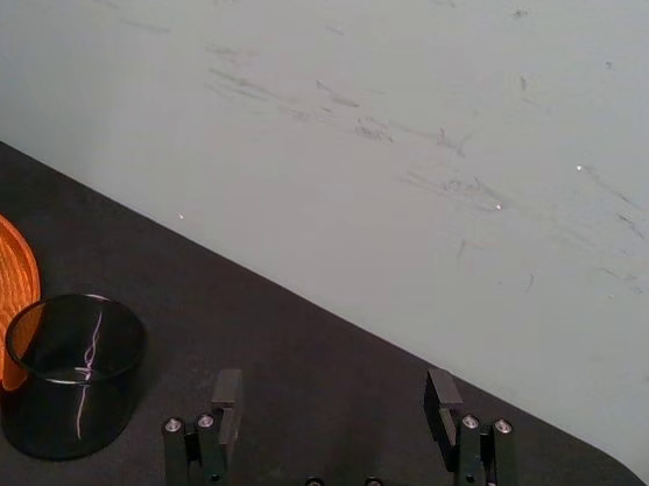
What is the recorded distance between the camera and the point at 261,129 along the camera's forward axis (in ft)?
1.340

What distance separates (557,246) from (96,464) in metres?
0.355

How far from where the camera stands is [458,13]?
0.337 m

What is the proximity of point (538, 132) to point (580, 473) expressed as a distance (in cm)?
27.2

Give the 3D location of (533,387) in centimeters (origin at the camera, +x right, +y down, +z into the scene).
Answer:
(18.9, 13.1, 41.6)

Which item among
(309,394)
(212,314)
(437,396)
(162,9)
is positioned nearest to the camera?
(437,396)

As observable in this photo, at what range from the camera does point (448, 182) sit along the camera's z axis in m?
0.379

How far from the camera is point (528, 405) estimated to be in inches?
16.57

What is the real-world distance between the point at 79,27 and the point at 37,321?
320 mm

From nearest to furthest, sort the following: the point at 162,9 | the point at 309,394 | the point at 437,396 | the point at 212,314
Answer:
1. the point at 437,396
2. the point at 309,394
3. the point at 212,314
4. the point at 162,9

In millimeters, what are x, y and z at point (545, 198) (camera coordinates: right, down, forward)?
(174, -35, 362)

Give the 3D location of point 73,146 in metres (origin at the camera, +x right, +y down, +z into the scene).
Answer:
(-0.261, -0.101, 0.473)

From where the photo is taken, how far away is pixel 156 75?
16.57 inches

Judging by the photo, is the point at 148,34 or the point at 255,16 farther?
the point at 148,34

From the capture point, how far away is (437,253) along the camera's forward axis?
0.400 m

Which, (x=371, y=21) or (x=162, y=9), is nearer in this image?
(x=371, y=21)

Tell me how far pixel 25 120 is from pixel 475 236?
473 mm

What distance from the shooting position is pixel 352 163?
39.6 cm

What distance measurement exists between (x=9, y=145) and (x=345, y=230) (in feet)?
1.268

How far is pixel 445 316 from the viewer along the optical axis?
41.7cm

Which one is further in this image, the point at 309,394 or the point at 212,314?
the point at 212,314

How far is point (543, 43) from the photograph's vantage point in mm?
329

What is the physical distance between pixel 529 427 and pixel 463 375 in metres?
0.068
